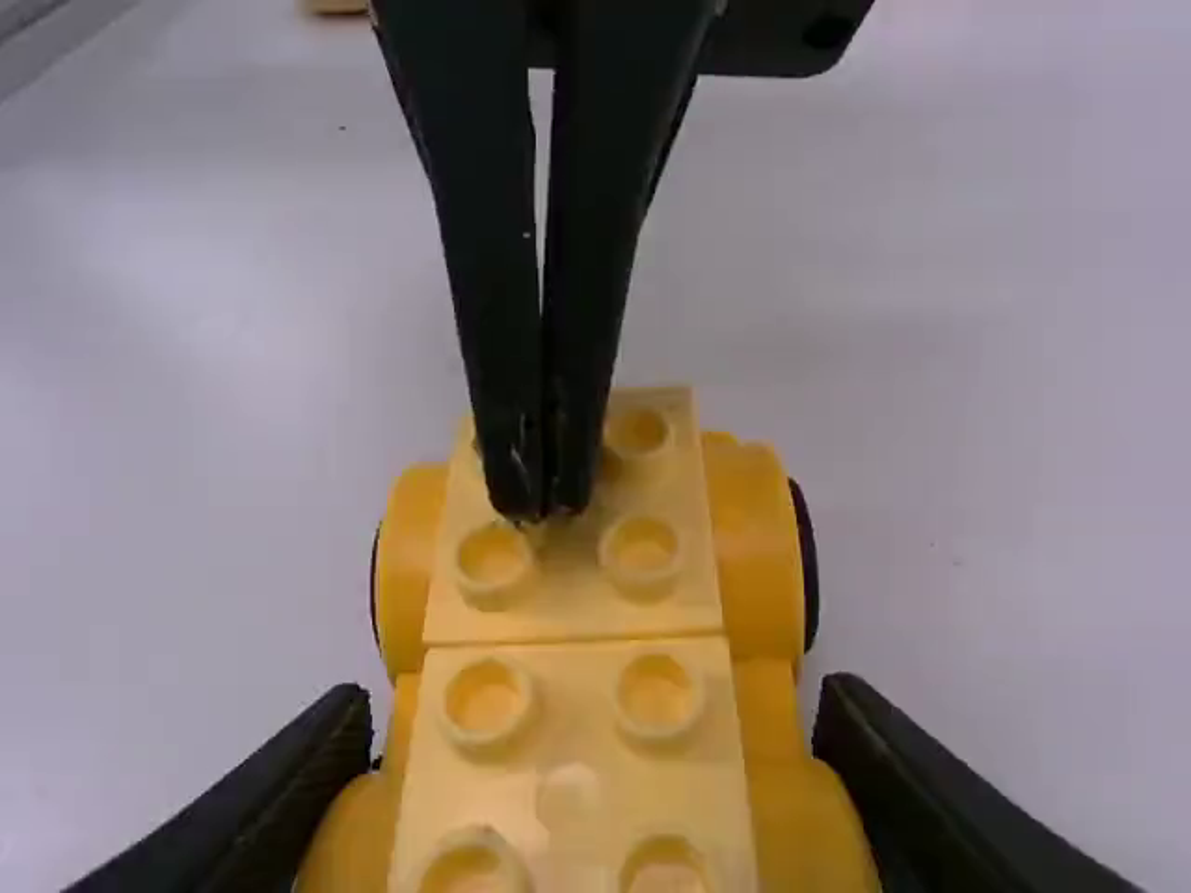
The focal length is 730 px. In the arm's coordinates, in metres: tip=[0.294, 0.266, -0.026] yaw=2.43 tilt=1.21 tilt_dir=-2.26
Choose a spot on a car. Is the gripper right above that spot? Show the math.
Car: pixel (568, 715)
Where the gripper would land: (603, 722)
Offset right in the image ≈ -0.002 m
Offset up in the image ≈ -0.008 m
Image right, in the arm's axes = (cos(yaw), sin(yaw)) = (cos(2.43), sin(2.43)) = (-0.757, 0.653)
Image up, in the arm's axes = (-sin(yaw), cos(yaw)) = (-0.653, -0.757)
Move = offset right × image right + offset up × image up = -0.002 × (-0.757, 0.653) + (-0.008) × (-0.653, -0.757) = (0.007, 0.005) m
Target = tip + move = (0.294, 0.266) + (0.007, 0.005) = (0.301, 0.271) m
Length of the move = √(0.007² + 0.005²) = 0.009 m
Lined up (within 0.02 m)? 0.009 < 0.02, so yes
